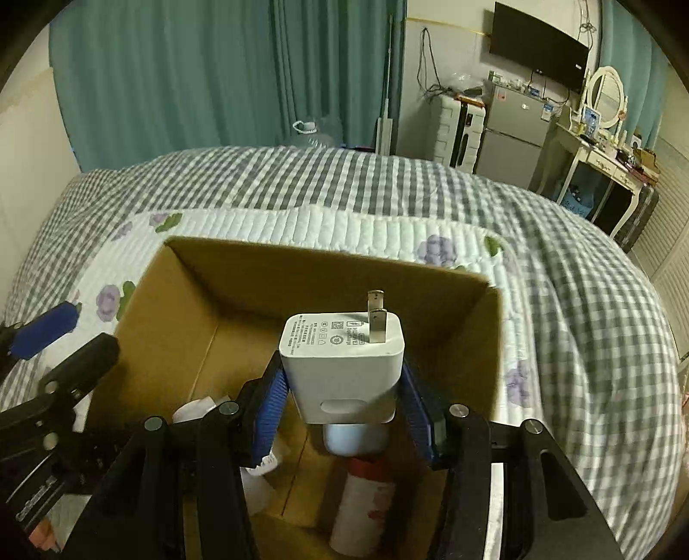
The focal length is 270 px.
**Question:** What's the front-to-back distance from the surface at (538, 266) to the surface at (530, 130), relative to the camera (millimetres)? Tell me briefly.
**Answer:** It's 832 millimeters deeper.

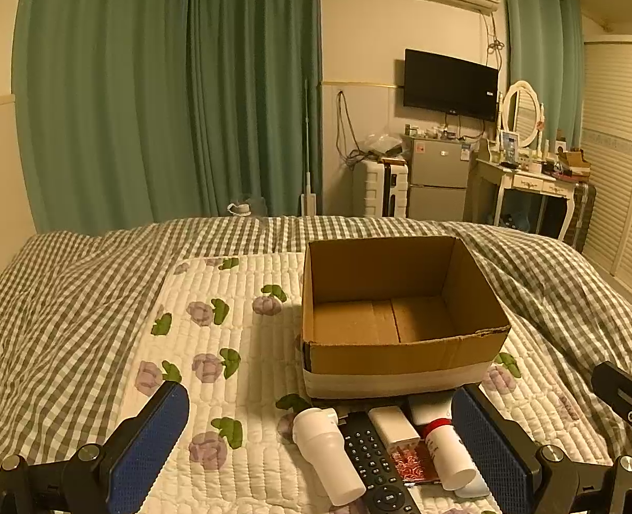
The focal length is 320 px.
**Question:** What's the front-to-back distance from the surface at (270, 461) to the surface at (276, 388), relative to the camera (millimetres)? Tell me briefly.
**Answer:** It's 96 millimeters deeper.

